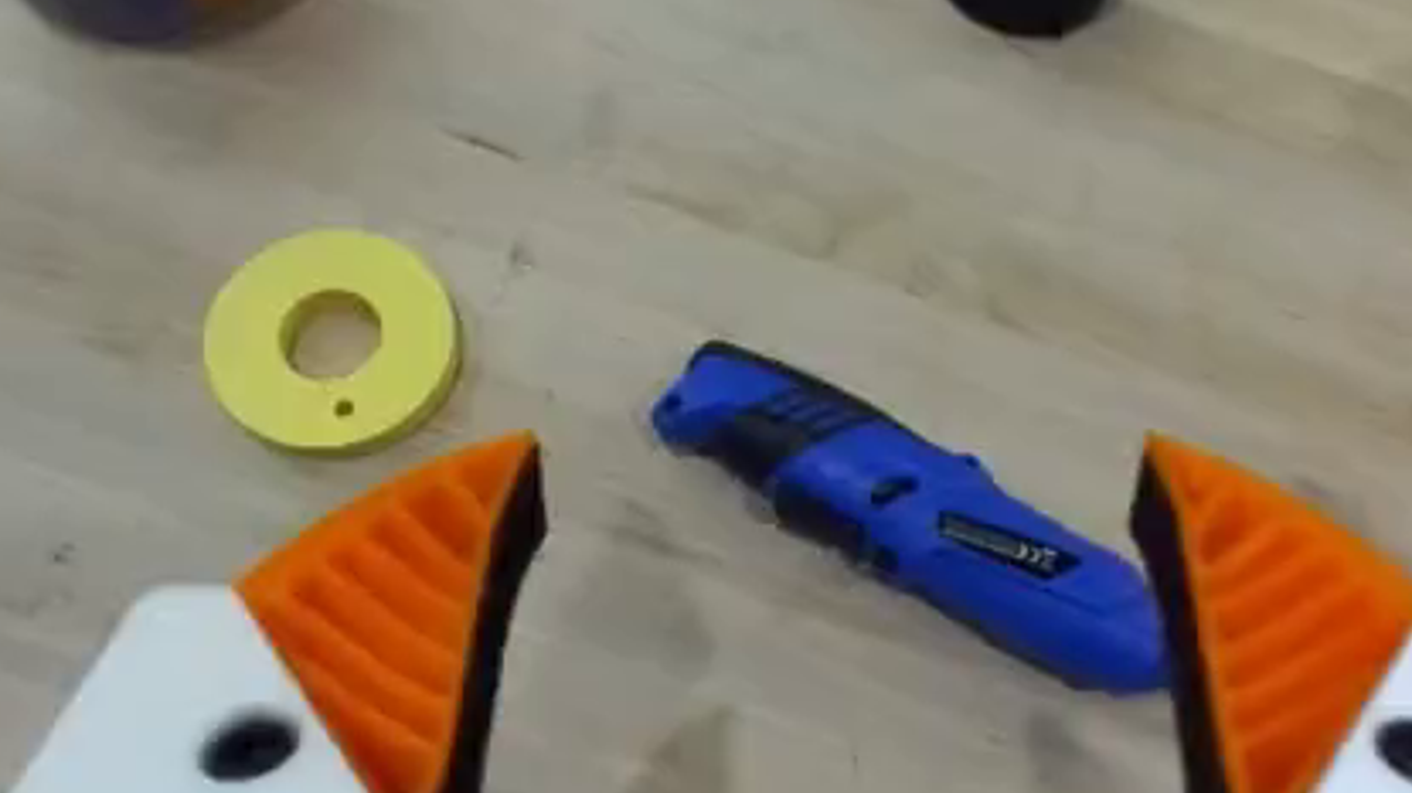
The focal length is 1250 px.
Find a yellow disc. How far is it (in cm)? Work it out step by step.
Position in the image: (307, 413)
Edge pixels: (205, 340), (457, 340)
Size in pixels = 457 − 205 = 252 px
Real size ≈ 9.0 cm
Depth = focal length × real size ÷ size in pixels = 1250 × 9.0 ÷ 252 = 44.6 cm
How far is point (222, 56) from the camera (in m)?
0.515
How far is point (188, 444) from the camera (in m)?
0.455
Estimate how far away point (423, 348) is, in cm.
46.1
